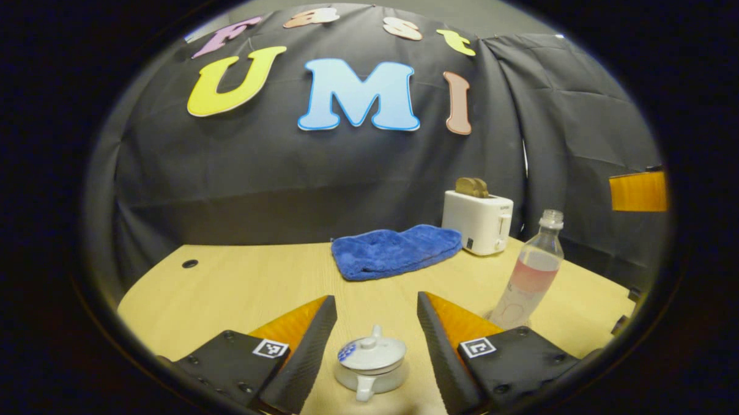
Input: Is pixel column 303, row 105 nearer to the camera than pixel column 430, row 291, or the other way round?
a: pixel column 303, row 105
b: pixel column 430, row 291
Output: b
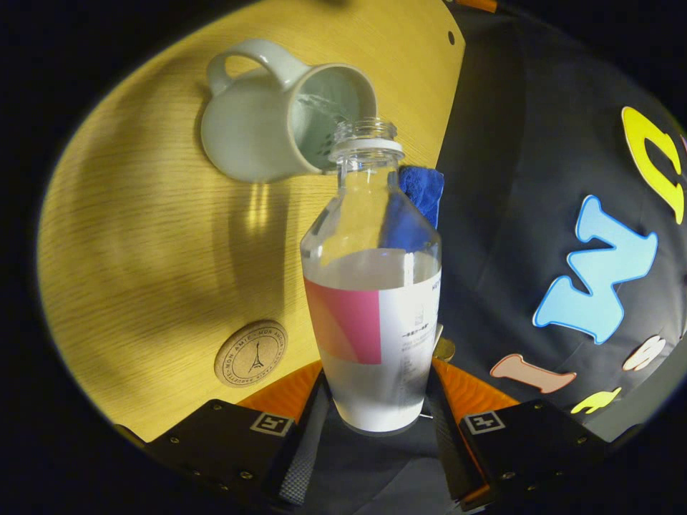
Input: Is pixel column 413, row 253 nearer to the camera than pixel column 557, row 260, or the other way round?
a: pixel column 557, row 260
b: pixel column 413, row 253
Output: b
